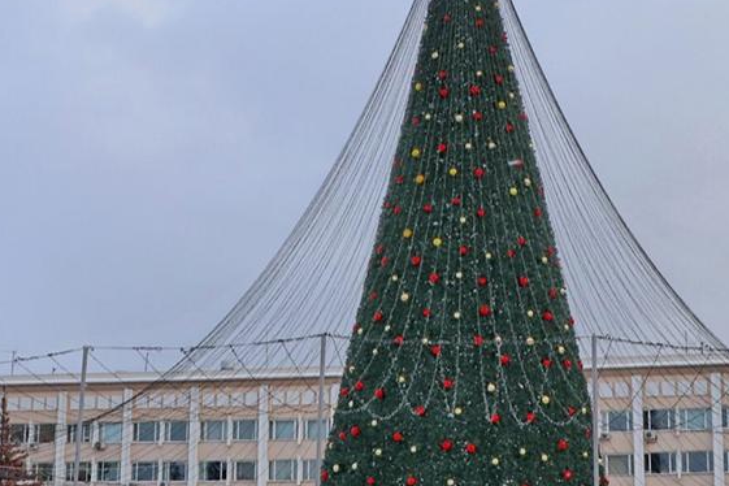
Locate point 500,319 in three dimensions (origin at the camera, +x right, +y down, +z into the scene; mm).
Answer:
(3008, 1672, 29235)

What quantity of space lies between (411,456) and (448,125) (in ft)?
25.3

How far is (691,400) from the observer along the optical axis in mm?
78293

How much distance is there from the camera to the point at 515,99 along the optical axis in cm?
3140

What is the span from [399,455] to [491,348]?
3.03m

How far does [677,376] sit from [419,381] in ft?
162

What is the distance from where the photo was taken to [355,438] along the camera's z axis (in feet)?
96.8

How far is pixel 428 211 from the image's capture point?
98.8ft

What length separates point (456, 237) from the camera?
2983 centimetres

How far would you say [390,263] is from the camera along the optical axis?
3021 centimetres

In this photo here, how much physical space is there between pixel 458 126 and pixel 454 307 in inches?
172

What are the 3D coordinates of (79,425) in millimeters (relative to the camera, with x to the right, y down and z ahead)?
(-5298, 3415, 25607)

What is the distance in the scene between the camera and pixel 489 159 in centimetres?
3047

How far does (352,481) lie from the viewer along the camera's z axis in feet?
95.8

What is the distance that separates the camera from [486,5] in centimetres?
3222

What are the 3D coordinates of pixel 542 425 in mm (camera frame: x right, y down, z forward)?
(3884, 3978, 28927)

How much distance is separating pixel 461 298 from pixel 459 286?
0.90 ft

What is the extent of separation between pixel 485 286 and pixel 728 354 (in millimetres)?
5503
